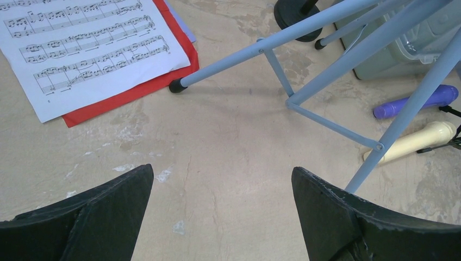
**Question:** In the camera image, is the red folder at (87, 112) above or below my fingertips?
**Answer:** above

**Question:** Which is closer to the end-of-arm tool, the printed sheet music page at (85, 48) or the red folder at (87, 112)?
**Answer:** the red folder

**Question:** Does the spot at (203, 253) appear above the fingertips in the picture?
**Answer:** no

